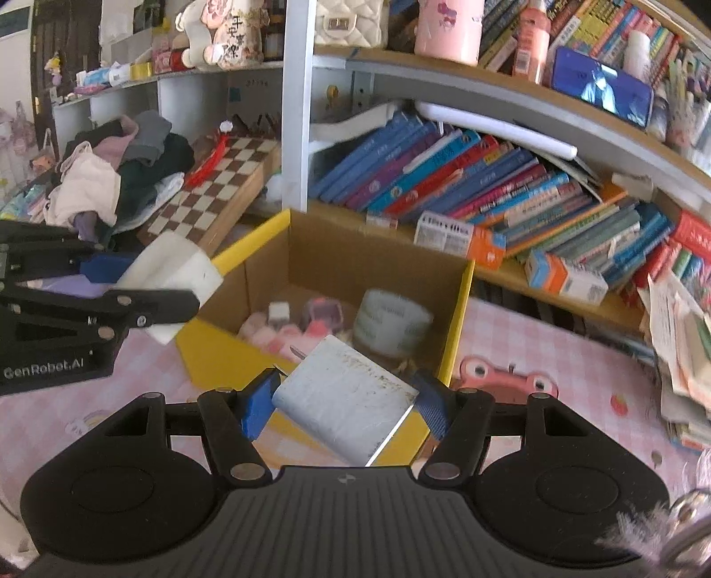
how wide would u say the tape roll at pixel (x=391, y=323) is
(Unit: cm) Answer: 7.6
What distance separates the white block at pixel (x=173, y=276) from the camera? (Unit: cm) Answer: 15.3
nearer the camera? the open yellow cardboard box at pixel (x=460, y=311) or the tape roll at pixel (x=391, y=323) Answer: open yellow cardboard box
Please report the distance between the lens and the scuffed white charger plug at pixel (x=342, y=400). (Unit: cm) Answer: 12.0
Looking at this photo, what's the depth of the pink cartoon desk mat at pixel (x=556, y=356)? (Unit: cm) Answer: 39.8
